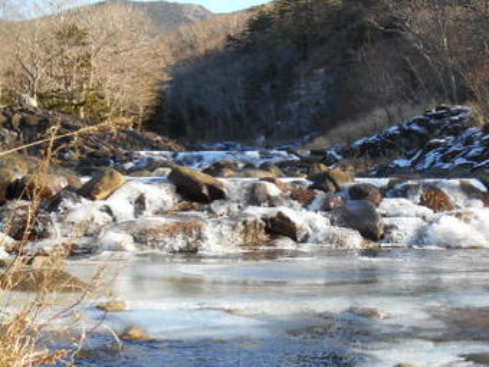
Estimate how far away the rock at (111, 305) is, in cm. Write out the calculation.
Edge pixels: (96, 305), (127, 305)
Actual size ≈ 31.7 cm
Size in pixels = 127 - 96 = 31 px
Focal length ≈ 950 px
Depth = focal length · actual size / size in pixels = 950 · 31.7 / 31 = 971.5 cm
